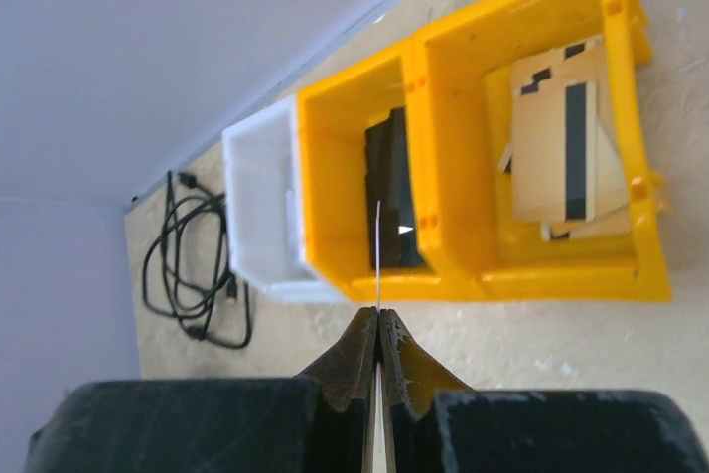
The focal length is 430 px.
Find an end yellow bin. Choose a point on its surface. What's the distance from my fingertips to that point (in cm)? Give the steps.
Where the fingertips would meet: pixel (379, 321), depth ≈ 14.8 cm
End yellow bin: pixel (487, 252), depth ≈ 30.0 cm
Forward = object depth - fingertip depth = 30.0 - 14.8 = 15.2 cm
Right of the fingertips ≈ 7.3 cm
Down from the fingertips ≈ -2.0 cm
Distance = √(forward² + right² + down²) = √(15.2² + 7.3² + (-2.0)²) = 17.0 cm
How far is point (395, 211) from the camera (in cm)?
35.9
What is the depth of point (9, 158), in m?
0.568
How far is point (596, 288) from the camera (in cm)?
24.0
